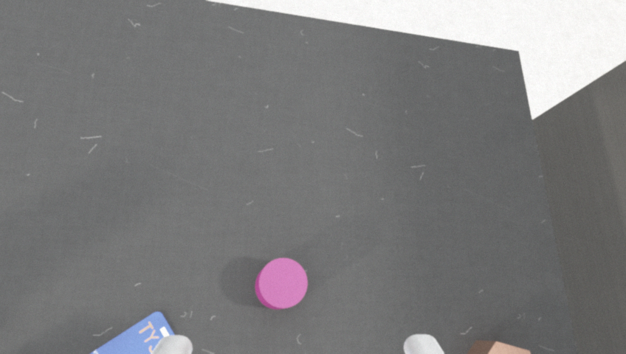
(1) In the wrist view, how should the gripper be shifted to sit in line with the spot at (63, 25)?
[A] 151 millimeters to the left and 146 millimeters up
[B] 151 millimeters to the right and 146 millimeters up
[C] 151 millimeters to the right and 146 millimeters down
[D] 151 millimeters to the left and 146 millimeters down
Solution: A
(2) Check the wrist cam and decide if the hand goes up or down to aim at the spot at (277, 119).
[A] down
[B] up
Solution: B
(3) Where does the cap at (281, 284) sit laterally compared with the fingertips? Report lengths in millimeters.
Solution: 10 millimeters to the left
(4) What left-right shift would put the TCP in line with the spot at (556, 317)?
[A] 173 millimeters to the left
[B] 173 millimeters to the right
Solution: B
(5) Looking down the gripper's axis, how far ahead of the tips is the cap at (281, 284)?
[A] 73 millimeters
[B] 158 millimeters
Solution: A
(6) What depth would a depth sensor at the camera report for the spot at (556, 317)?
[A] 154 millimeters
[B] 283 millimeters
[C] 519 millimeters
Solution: B
